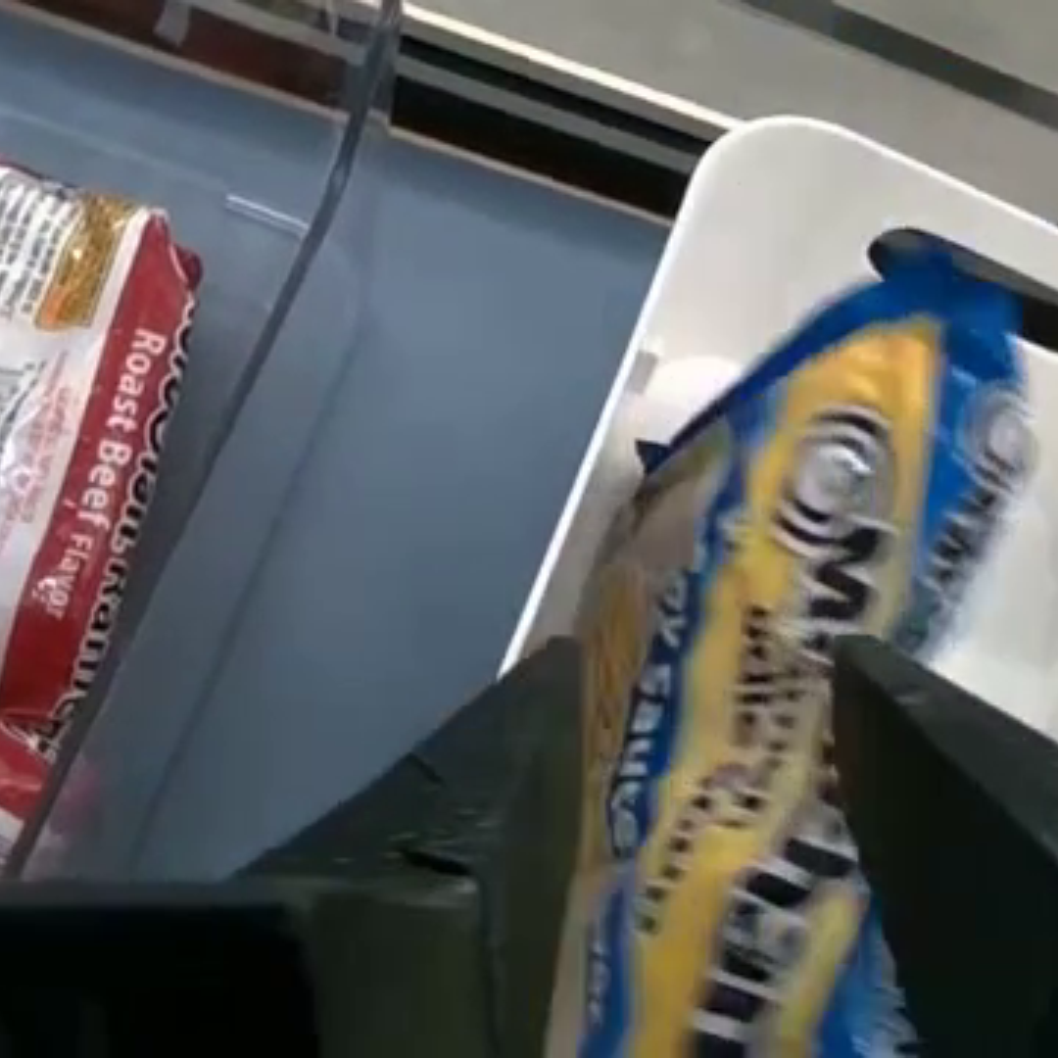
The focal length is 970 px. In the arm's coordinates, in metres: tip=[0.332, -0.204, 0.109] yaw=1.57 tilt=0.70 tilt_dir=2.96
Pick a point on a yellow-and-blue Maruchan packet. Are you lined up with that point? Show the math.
Yellow-and-blue Maruchan packet: pixel (794, 636)
Spot straight below the gripper: (726, 695)
Gap right in the picture ≈ 0.007 m
Gap up in the picture ≈ 0.006 m
Picture right, in the arm's axes = (cos(yaw), sin(yaw)) = (cos(1.57), sin(1.57)) = (0.001, 1.000)
Picture up, in the arm's axes = (-sin(yaw), cos(yaw)) = (-1.000, 0.001)
Move = gap right × picture right + gap up × picture up = 0.007 × (0.001, 1.000) + 0.006 × (-1.000, 0.001) = (-0.006, 0.007) m
Target = tip + move = (0.332, -0.204) + (-0.006, 0.007) = (0.326, -0.197) m
Distance to move = √((-0.006)² + 0.007²) = 0.009 m
Lined up (within 0.02 m)? 0.009 < 0.02, so yes
